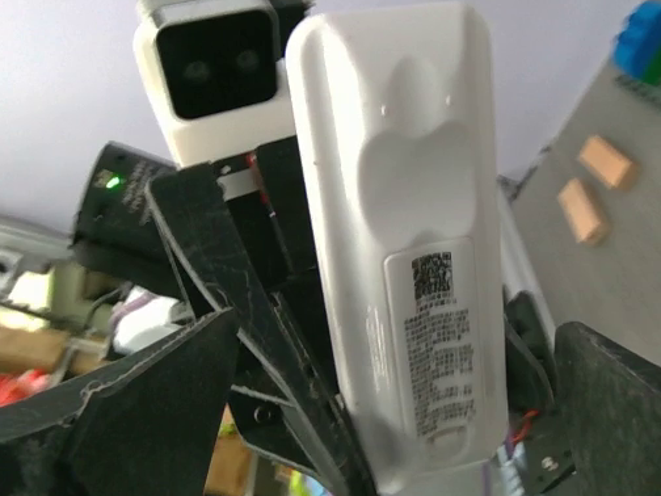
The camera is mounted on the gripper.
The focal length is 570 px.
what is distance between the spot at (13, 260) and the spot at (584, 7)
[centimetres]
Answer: About 78.1 cm
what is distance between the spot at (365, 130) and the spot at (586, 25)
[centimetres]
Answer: About 61.7 cm
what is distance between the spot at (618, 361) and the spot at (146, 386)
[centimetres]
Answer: About 8.6 cm
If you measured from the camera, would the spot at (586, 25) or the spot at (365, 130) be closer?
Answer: The spot at (365, 130)
